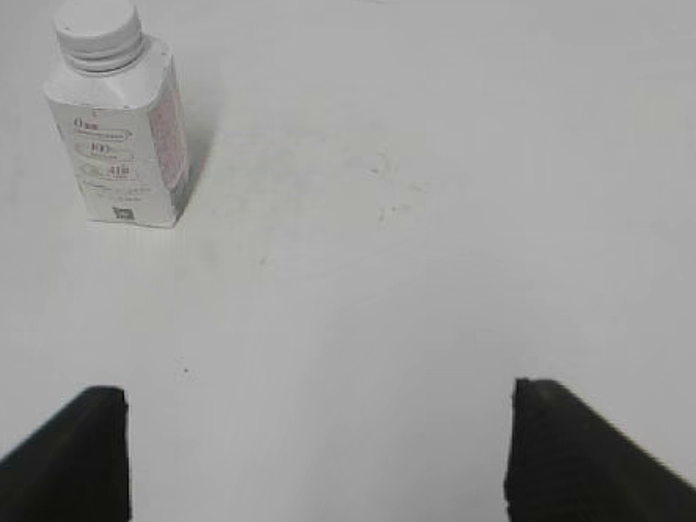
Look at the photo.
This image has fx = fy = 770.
[request] To slide the cap seen at column 99, row 35 toward the centre of the photo, which side of it should you push on, left or right?
[reply] left
[request] If arms enter from the left and right edges of the photo and the nearer arm always does the grasp, should the left arm take the cap seen at column 99, row 35?
[reply] yes
[request] If this photo were flipped horizontally, would the bottle seen at column 110, row 90 appear on the left or right side of the gripper?
[reply] right
